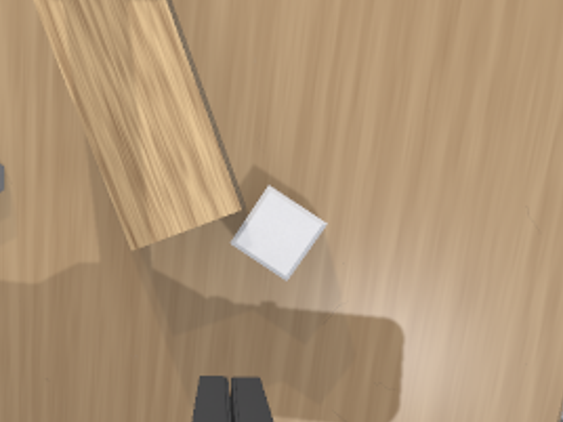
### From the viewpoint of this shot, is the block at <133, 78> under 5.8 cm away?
nope

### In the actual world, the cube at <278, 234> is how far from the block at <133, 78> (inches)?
2.2 in or so.

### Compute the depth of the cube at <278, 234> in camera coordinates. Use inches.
Around 5.6 in.

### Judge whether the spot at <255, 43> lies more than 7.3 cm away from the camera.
yep

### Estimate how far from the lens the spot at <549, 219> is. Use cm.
The depth is 16.3 cm.

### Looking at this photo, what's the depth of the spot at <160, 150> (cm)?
Looks like 13.6 cm.

